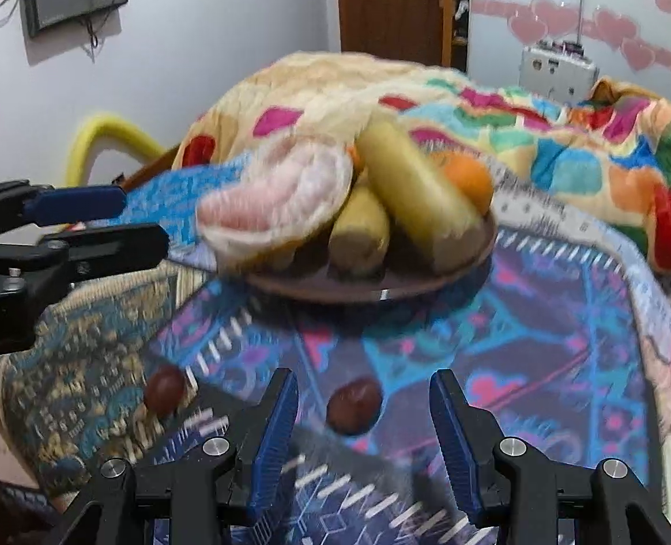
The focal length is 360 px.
* **the plate at pixel [447, 272] z-depth:** 18.6 cm
* **more distant of pixel [354, 24] / the red fruit at pixel [354, 405]:** pixel [354, 24]
* **pixel [282, 518] depth value:** 11.1 cm
* **closer one (pixel [312, 485], pixel [113, 427]):** pixel [312, 485]
* **pixel [243, 354] z-depth:** 18.0 cm
* **depth to pixel [345, 261]:** 20.6 cm
* **true distance the red fruit at pixel [354, 405] to the plate at pixel [447, 272]:** 8.9 cm
* **pixel [355, 523] camera depth:** 10.9 cm
